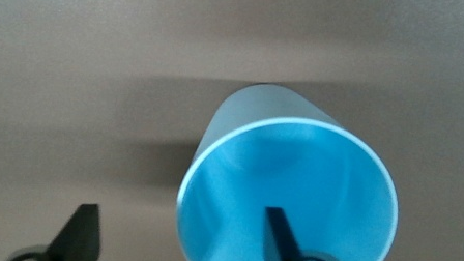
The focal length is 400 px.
Q: Find the depth of the blue cup.
A: It's 8.6 inches away.
Q: Sideways and up-down adjustment to point the claw at the blue cup?
A: Slide 1.8 inches right and 0.9 inches up.
